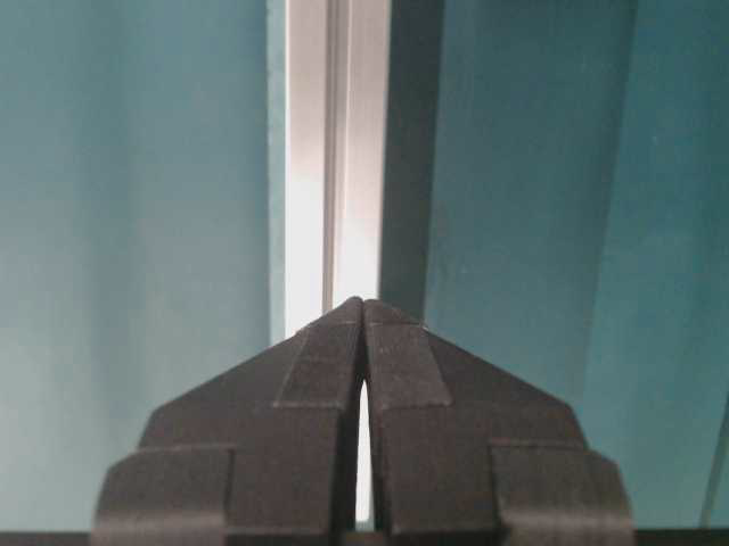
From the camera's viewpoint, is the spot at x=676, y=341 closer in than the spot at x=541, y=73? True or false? False.
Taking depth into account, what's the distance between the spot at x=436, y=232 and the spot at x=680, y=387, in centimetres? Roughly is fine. Around 12 cm.
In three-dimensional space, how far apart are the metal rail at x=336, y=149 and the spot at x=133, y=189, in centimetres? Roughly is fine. Around 10 cm.
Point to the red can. No red can in view, so I can't say.
